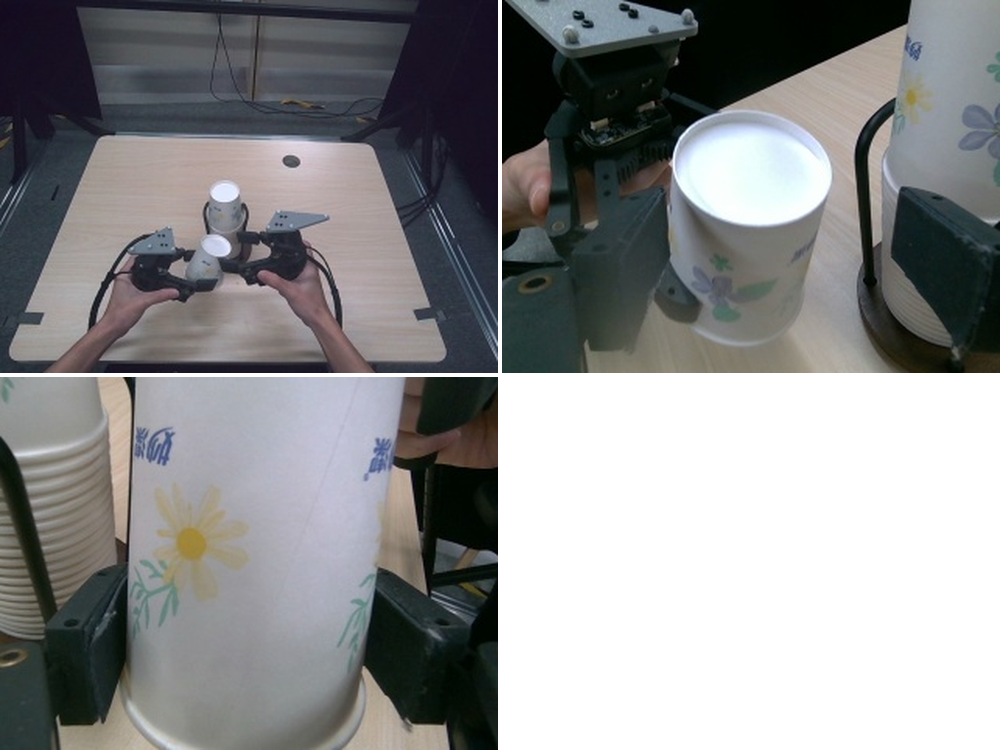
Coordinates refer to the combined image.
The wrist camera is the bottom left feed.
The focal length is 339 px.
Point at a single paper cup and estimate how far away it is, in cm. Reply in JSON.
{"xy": [251, 570], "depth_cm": 5.2}
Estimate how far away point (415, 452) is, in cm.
17.4
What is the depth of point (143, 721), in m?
0.07
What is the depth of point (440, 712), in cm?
6.2
